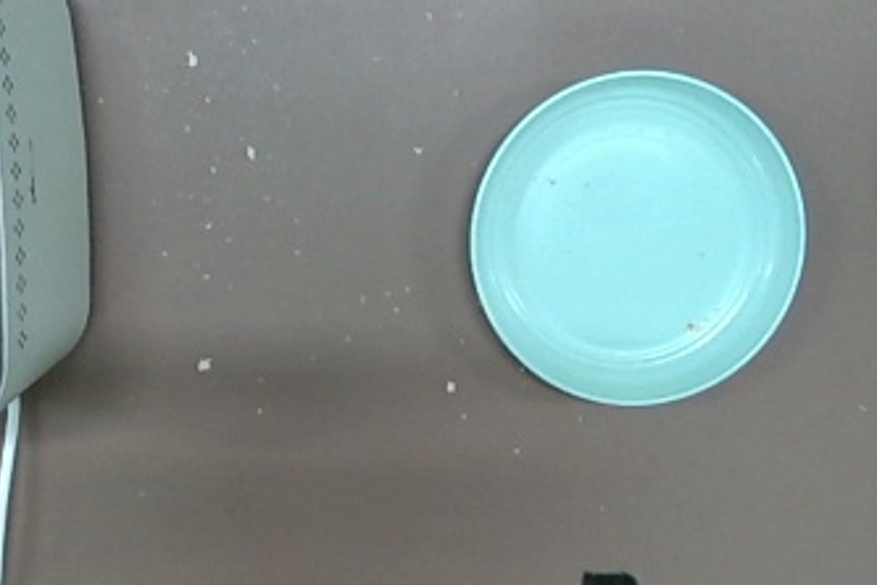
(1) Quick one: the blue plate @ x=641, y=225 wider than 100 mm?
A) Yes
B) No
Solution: A
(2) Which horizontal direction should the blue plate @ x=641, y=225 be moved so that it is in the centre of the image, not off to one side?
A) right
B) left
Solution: B
